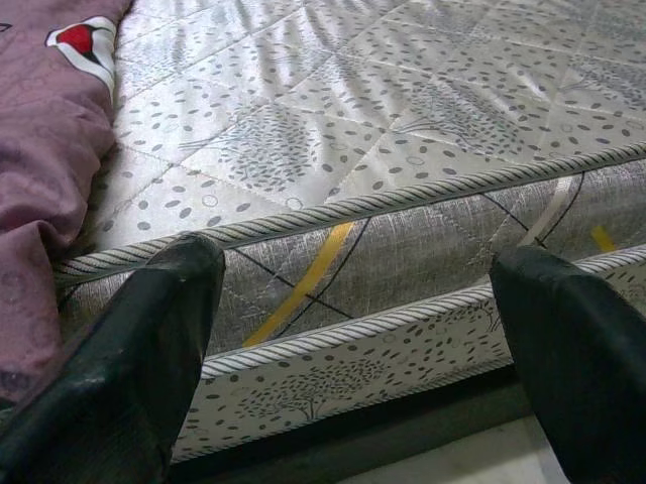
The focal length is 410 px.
Q: Distance between the spot at x=555, y=225 and the spot at x=420, y=219 please
A: 35 centimeters
B: 15 centimeters
C: 10 centimeters
D: 23 centimeters
A: C
Q: What is the depth value of the spot at x=287, y=336?
A: 24 centimeters
B: 16 centimeters
A: A
Q: Find the depth of the spot at x=593, y=227.
A: 16 centimeters
B: 27 centimeters
C: 47 centimeters
A: B
Q: distance camera the spot at x=420, y=219
A: 24 centimeters
B: 12 centimeters
A: A
Q: Depth to the spot at x=555, y=225, please.
A: 17 centimeters
B: 26 centimeters
C: 41 centimeters
D: 65 centimeters
A: B
Q: What's the distance to the spot at x=434, y=330 from the camera position?
A: 29 centimeters
B: 7 centimeters
C: 4 centimeters
D: 14 centimeters
A: A
Q: What distance is the spot at x=545, y=231 from the camera at?
A: 58 centimeters
B: 26 centimeters
A: B
Q: Say the depth of the spot at x=262, y=379.
A: 3 centimeters
B: 26 centimeters
C: 6 centimeters
D: 13 centimeters
A: B
